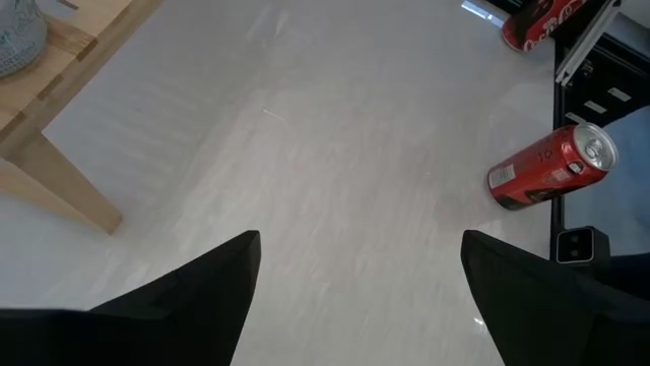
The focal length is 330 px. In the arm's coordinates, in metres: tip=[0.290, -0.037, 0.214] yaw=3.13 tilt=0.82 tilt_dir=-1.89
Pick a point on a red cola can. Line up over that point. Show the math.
Red cola can: at (570, 159)
Where the gripper would land: (266, 301)
Error right in the picture: about 0.274 m
Error up in the picture: about 0.127 m
Picture right, in the arm's axes = (cos(yaw), sin(yaw)) = (cos(3.13), sin(3.13)) = (-1.000, 0.012)
Picture up, in the arm's axes = (-sin(yaw), cos(yaw)) = (-0.012, -1.000)
Move = error right * picture right + error up * picture up = 0.274 * (-1.000, 0.012) + 0.127 * (-0.012, -1.000) = (-0.276, -0.124) m
Goal = tip + move = (0.290, -0.037) + (-0.276, -0.124) = (0.014, -0.161) m
Length of the move = sqrt((-0.276)^2 + (-0.124)^2) = 0.303 m
Lined up before the move (within 0.02 m)? 0.303 >= 0.02, so no
